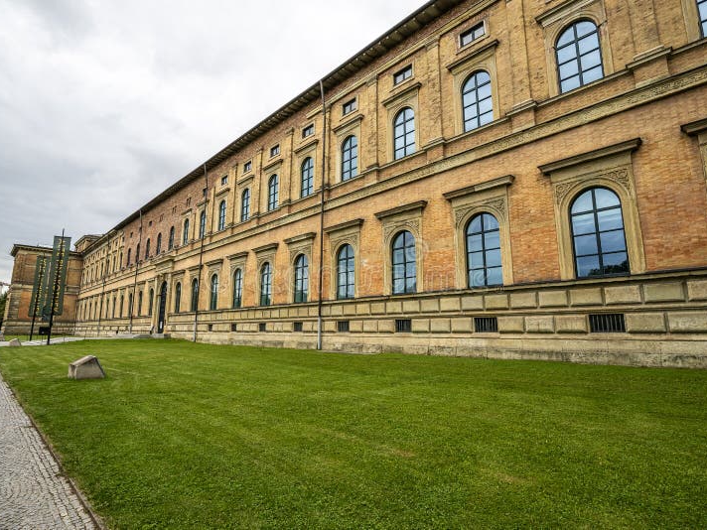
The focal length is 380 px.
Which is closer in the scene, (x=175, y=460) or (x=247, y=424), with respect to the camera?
(x=175, y=460)

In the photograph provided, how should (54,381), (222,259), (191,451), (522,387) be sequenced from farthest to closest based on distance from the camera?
1. (222,259)
2. (54,381)
3. (522,387)
4. (191,451)

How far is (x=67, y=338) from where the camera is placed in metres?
33.8

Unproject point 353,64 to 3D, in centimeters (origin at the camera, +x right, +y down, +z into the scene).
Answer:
(3, -1017, 1911)

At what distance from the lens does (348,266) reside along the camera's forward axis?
1786 centimetres

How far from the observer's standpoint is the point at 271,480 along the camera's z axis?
314 centimetres

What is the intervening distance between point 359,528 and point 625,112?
12577 mm

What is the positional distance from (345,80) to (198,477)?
2050cm

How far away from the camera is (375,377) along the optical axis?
8.50m

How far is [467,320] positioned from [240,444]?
33.0ft

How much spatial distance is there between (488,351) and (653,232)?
18.0 feet

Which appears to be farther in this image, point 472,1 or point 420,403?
point 472,1

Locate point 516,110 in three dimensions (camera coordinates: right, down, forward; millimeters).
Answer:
(5469, -5167, 12634)

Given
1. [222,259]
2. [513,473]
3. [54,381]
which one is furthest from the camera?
[222,259]

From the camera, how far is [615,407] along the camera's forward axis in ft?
17.6

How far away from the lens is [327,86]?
68.3 ft

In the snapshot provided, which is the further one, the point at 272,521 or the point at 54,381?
the point at 54,381

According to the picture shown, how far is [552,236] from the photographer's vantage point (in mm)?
11397

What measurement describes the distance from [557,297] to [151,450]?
35.2ft

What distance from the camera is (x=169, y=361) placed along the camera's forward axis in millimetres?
12392

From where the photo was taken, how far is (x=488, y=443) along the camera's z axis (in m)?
3.97

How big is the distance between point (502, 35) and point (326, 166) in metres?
9.90

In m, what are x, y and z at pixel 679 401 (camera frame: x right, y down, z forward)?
(4.88, 2.04, 5.63)
